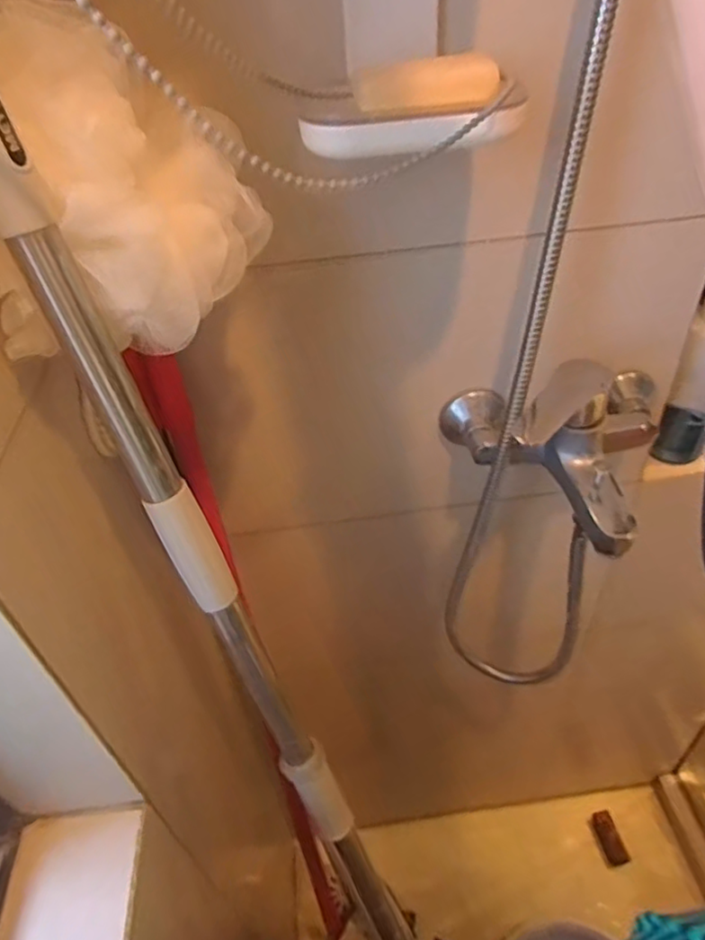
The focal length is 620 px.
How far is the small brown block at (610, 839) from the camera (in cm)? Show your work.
Edge pixels: (596, 812), (621, 866)
Real size: about 11.9 cm
Size in pixels = sqrt((621 - 596)^2 + (866 - 812)^2) = 60 px
Distance = focal length * real size / size in pixels = 620 * 11.9 / 60 = 123.0 cm
